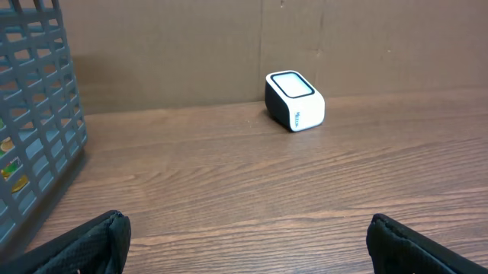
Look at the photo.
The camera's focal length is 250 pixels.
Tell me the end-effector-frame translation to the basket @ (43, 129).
left 23.5 cm, down 4.5 cm, forward 19.0 cm
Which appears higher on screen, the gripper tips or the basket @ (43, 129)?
the basket @ (43, 129)
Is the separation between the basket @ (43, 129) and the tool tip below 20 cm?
no
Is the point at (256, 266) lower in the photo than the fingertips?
yes
